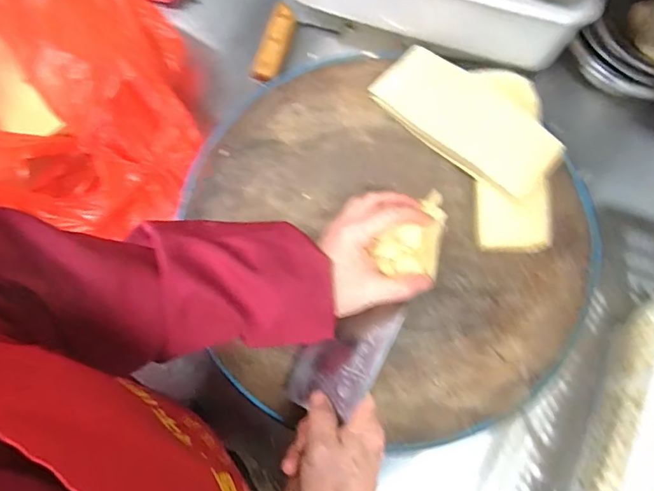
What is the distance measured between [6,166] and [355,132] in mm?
348

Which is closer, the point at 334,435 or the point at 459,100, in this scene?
the point at 334,435

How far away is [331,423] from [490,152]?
29.3cm

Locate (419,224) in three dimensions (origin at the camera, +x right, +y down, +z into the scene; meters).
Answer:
(0.080, -0.018, 0.418)

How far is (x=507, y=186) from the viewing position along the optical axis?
1.519ft

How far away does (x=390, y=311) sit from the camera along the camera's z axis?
1.376ft

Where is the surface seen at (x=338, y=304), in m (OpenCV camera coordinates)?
(0.010, 0.049, 0.405)

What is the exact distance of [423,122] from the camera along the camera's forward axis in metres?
0.497

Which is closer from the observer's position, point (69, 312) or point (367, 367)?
point (69, 312)

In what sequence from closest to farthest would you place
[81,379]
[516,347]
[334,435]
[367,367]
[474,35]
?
[81,379]
[334,435]
[367,367]
[516,347]
[474,35]

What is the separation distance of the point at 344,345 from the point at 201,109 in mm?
365

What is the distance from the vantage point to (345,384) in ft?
1.318

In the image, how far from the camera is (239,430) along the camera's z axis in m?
0.490

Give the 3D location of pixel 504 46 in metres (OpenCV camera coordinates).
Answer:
(0.181, -0.203, 0.490)

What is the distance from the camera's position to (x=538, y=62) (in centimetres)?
49.3

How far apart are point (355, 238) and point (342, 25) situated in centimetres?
35.7

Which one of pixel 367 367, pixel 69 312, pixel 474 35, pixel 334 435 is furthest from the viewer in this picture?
pixel 474 35

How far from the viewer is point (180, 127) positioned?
0.510 meters

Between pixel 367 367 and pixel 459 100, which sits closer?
pixel 367 367

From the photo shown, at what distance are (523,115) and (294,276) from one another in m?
0.266

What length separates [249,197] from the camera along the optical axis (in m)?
0.494

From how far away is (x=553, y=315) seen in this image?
0.456 metres
